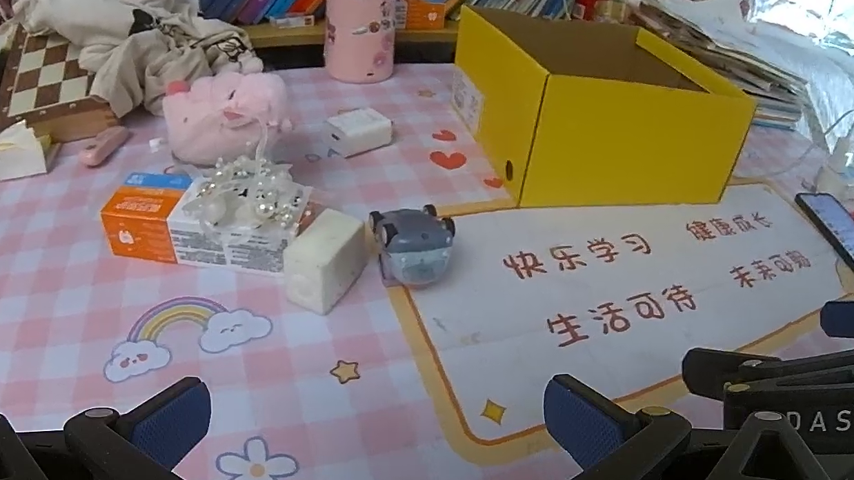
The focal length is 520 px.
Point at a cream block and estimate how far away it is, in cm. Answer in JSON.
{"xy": [324, 260], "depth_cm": 29.3}
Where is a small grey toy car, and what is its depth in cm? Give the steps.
Pixel: (412, 243)
Edge pixels: (410, 208), (420, 287)
Apparent size = √((420 − 410)² + (287 − 208)²) = 80 px
Physical size ≈ 4.9 cm
Depth = focal length × physical size / apparent size = 520 × 4.9 / 80 = 31.9 cm
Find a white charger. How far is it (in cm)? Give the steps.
Pixel: (359, 130)
Edge pixels: (330, 139), (391, 123)
Apparent size = √((391 − 330)² + (139 − 123)²) = 63 px
Physical size ≈ 5.8 cm
Depth = focal length × physical size / apparent size = 520 × 5.8 / 63 = 47.9 cm
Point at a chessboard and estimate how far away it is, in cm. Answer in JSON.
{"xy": [47, 84], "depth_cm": 44.8}
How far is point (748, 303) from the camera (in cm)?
33.7
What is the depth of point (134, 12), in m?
0.46
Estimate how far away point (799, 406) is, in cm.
10.7
